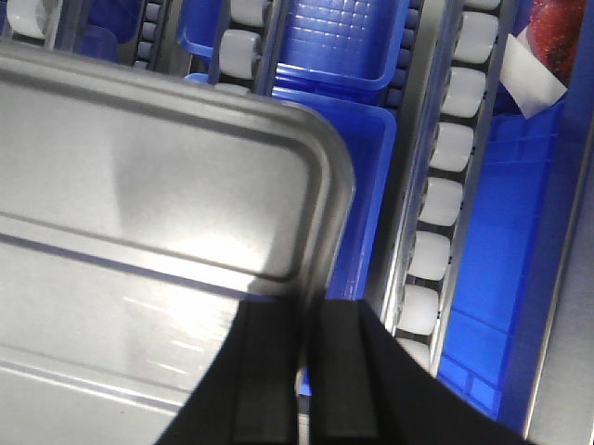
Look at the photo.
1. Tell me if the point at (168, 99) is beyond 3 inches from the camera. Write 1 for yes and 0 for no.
1
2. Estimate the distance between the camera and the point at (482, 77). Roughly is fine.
12 inches.
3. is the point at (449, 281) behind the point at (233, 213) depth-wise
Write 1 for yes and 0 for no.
1
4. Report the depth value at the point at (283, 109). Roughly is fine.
5 inches.
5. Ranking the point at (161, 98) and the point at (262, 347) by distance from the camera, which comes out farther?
The point at (161, 98).
